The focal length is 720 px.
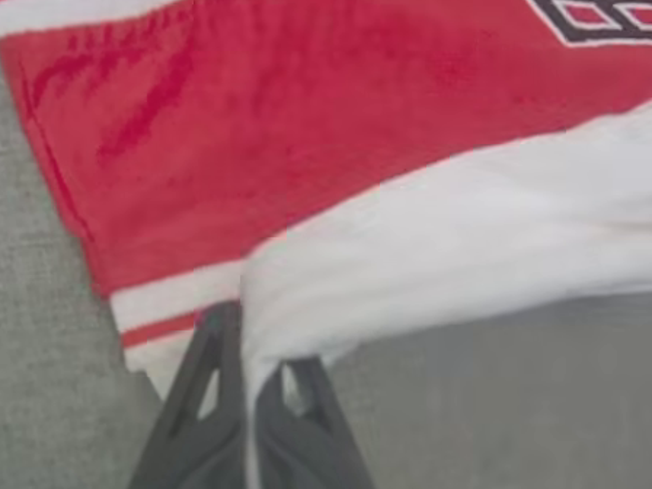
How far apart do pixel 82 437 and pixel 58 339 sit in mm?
22

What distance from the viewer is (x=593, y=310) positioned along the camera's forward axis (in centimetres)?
21.0

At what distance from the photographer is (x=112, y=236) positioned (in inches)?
6.34

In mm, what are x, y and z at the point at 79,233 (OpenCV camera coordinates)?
(-56, -3, 161)

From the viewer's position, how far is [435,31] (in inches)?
8.15

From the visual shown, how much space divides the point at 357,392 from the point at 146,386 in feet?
0.170

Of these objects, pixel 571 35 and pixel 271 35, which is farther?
pixel 571 35

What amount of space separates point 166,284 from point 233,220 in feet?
0.074

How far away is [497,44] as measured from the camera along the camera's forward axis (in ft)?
0.698

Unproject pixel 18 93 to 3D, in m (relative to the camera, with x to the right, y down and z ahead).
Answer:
(-0.073, -0.036, 0.166)

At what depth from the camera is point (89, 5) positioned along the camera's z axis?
0.176 metres

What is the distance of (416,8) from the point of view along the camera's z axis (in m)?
0.208

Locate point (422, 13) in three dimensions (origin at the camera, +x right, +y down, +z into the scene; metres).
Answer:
(0.027, -0.066, 0.208)

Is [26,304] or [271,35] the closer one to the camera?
[26,304]

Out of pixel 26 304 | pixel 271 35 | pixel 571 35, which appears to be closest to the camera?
pixel 26 304

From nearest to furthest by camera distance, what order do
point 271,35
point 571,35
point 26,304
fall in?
1. point 26,304
2. point 271,35
3. point 571,35

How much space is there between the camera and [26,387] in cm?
14.9

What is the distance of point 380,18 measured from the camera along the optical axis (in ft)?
0.666

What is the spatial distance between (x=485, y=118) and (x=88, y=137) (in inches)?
4.26

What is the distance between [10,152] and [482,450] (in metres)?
0.139

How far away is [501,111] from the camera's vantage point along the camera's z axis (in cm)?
20.7

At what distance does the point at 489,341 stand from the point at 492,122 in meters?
0.061
